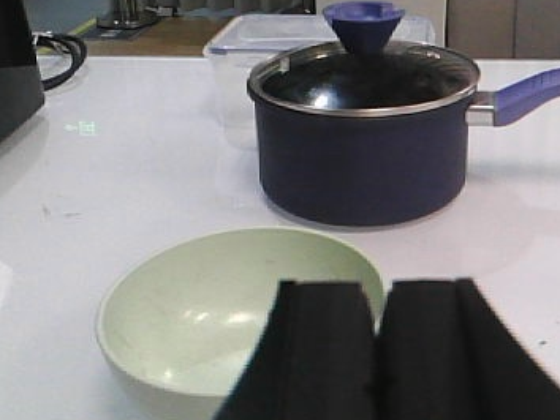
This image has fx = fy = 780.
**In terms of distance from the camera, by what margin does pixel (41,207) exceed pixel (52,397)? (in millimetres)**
187 millimetres

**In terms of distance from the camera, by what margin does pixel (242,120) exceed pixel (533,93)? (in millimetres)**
185 millimetres

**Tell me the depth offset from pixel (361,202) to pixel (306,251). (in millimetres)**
-93 millimetres

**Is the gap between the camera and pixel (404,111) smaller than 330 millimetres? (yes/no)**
no

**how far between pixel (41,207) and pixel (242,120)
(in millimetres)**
199 millimetres

